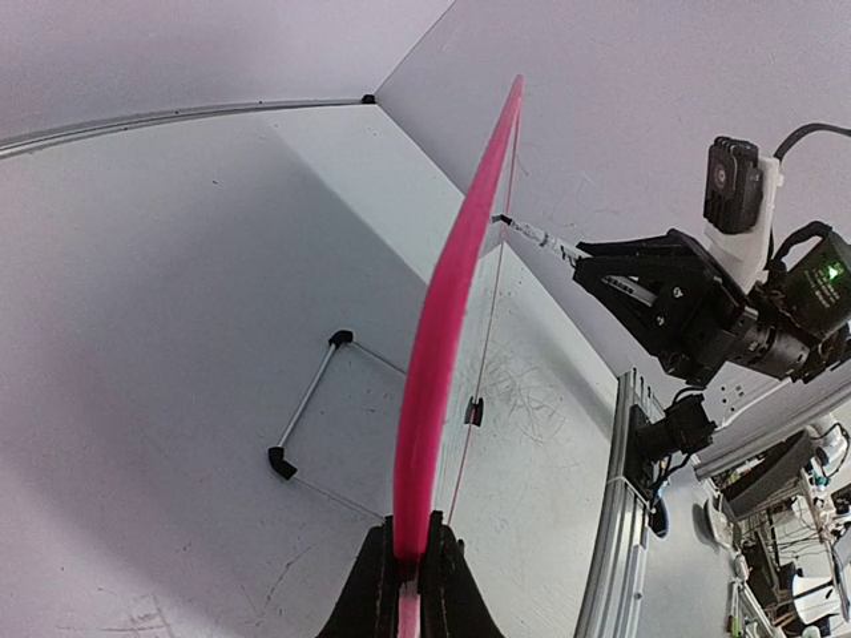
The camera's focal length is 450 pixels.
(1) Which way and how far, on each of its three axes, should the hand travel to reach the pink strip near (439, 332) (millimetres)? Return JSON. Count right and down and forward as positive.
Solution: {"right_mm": 3, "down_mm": -56, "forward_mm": -4}
